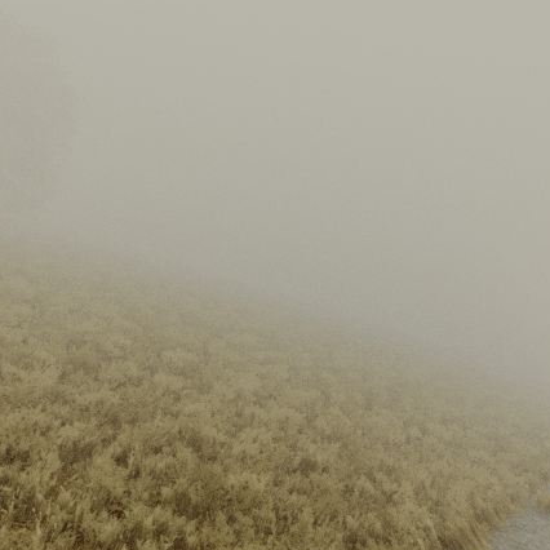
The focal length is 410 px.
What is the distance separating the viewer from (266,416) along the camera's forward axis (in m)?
8.49

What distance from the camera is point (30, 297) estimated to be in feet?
41.7

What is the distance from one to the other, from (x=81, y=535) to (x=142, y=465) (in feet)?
3.93

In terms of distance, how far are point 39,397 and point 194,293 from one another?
2027 centimetres

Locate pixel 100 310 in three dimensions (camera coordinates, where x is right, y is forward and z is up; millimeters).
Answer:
(-5471, 13489, -1095)

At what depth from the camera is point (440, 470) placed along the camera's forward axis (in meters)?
8.83

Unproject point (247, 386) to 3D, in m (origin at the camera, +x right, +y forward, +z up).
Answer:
(-0.61, 9.79, -2.57)

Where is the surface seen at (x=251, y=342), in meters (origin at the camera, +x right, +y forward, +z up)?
(-0.86, 16.04, -2.57)

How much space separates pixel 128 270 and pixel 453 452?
23.3 metres

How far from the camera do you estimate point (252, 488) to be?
18.0 feet

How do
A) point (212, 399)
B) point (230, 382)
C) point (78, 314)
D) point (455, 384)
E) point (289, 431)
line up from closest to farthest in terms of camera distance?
point (289, 431), point (212, 399), point (230, 382), point (78, 314), point (455, 384)

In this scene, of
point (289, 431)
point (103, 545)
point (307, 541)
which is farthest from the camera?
point (289, 431)

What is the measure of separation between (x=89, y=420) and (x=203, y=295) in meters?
21.1

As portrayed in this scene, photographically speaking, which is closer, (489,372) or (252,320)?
(252,320)

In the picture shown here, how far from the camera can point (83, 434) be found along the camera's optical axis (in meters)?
6.05

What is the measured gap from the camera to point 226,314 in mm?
22702

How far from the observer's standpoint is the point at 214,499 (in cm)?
541

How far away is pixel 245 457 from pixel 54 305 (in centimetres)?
878

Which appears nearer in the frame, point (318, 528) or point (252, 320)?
point (318, 528)

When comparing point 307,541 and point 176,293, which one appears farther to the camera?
point 176,293

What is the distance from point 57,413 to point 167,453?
1.72 meters

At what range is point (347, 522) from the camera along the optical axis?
5.85 metres

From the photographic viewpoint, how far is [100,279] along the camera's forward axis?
20218 mm
